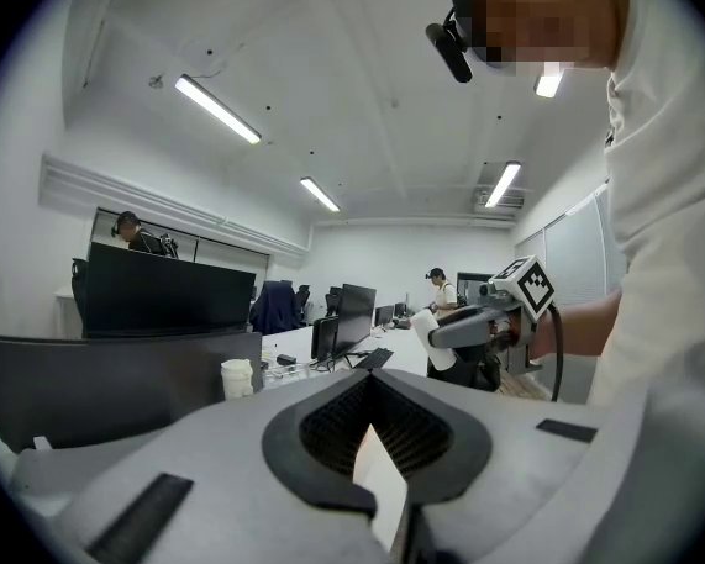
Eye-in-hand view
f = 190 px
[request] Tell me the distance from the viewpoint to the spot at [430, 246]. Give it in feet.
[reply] 13.0 feet
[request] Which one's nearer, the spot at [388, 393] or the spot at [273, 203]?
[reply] the spot at [388, 393]
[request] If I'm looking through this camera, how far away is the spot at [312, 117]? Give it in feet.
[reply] 7.0 feet
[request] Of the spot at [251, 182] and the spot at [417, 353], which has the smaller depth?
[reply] the spot at [417, 353]
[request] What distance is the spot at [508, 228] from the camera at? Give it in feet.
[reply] 10.8 feet
